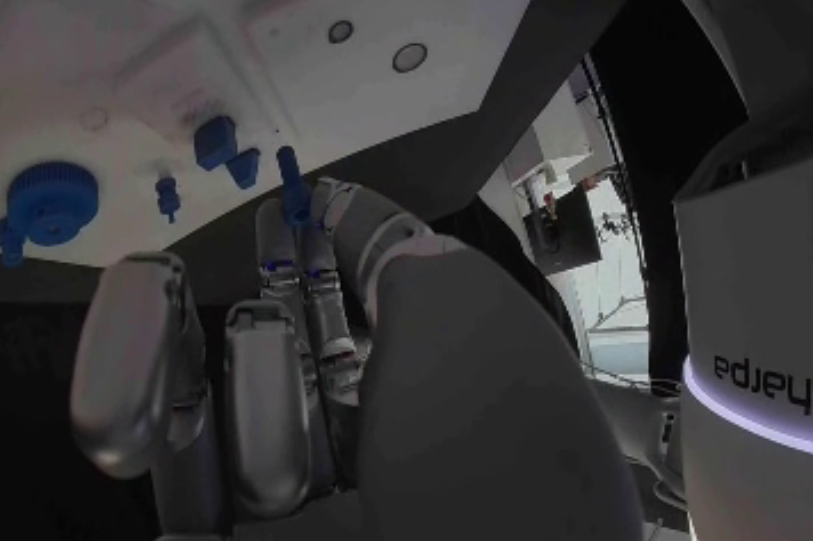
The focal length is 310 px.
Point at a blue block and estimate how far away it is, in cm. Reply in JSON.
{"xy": [215, 140], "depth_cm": 14.2}
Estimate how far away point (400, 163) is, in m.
0.334
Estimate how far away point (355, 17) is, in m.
0.120
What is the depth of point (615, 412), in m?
0.414
